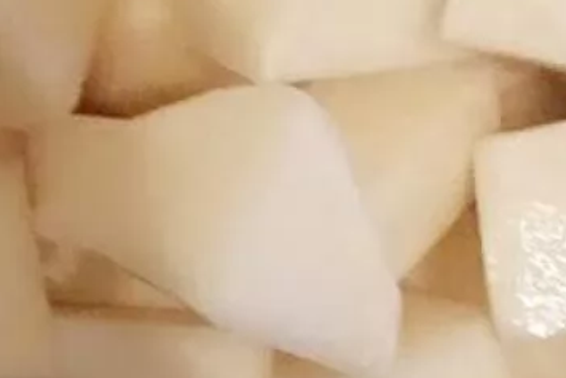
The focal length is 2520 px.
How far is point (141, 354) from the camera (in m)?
0.390
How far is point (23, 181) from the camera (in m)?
0.408
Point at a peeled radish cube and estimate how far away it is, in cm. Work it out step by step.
Pixel: (231, 219)
Endpoints: (47, 129), (397, 303)
Size in the image = sqrt((397 - 47)**2 + (303 - 129)**2) = 391 px
Real size ~ 6.0 cm
Distance = focal length * real size / size in the image = 2520 * 6.0 / 391 = 38.7 cm
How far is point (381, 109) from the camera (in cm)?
41.6
